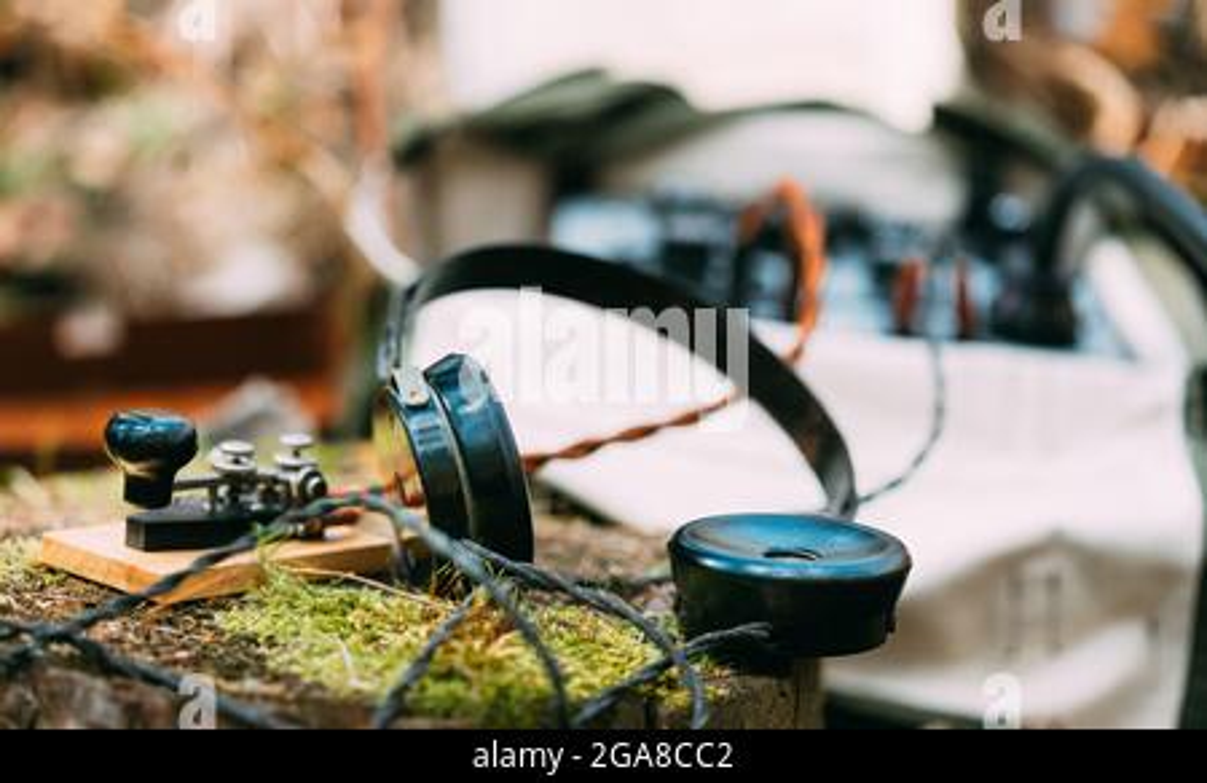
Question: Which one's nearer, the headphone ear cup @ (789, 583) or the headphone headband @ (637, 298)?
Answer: The headphone ear cup, I think.

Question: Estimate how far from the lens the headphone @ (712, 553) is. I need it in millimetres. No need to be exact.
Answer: About 566 millimetres from the camera.

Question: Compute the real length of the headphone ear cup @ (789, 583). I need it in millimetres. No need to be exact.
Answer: It's 60 millimetres long.

